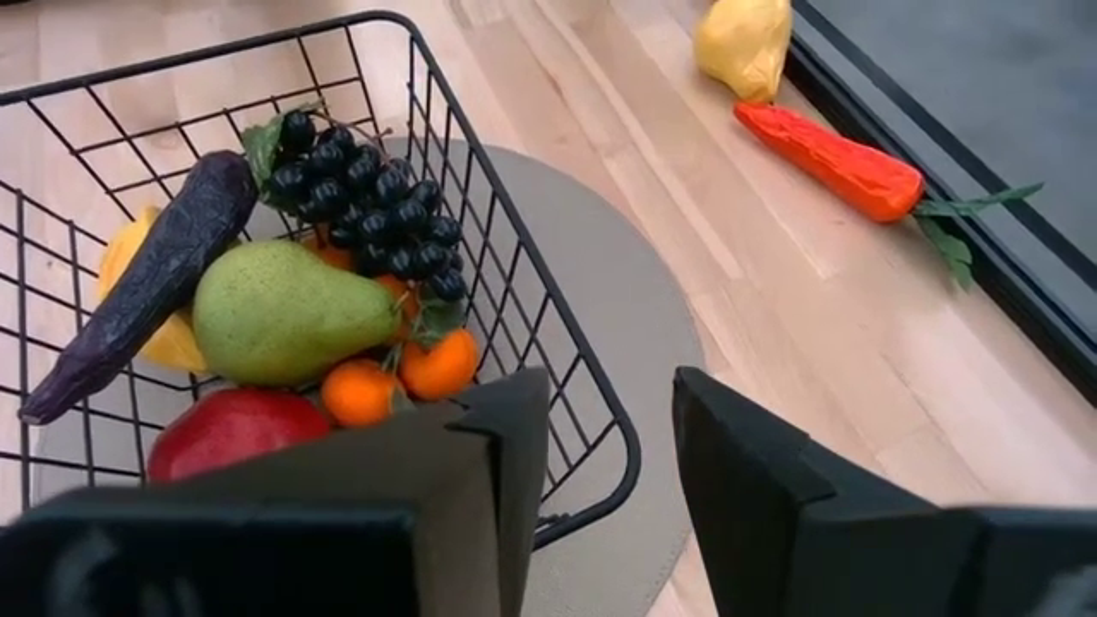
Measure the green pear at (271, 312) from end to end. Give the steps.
Physical size ≈ 9.8 cm
Edge pixels: (192, 312), (401, 312)
Apparent size = 401 - 192 = 209 px
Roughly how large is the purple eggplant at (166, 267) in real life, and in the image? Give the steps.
Physical size ≈ 15.8 cm
Edge pixels: (58, 418), (244, 160)
Apparent size = sqrt((244 - 58)^2 + (418 - 160)^2) = 318 px
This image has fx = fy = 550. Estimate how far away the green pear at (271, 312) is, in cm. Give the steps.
Distance from the camera = focal length * physical size / apparent size = 550 * 9.8 / 209 = 25.8 cm
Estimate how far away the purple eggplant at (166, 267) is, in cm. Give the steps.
Distance from the camera = focal length * physical size / apparent size = 550 * 15.8 / 318 = 27.3 cm
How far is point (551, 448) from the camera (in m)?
0.323
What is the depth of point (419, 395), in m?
0.314
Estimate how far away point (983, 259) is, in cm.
38.4
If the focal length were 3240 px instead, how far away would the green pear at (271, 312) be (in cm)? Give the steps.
Distance from the camera = focal length * physical size / apparent size = 3240 * 9.8 / 209 = 151.9 cm
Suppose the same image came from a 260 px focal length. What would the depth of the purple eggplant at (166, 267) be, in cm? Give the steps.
Distance from the camera = focal length * physical size / apparent size = 260 * 15.8 / 318 = 12.9 cm
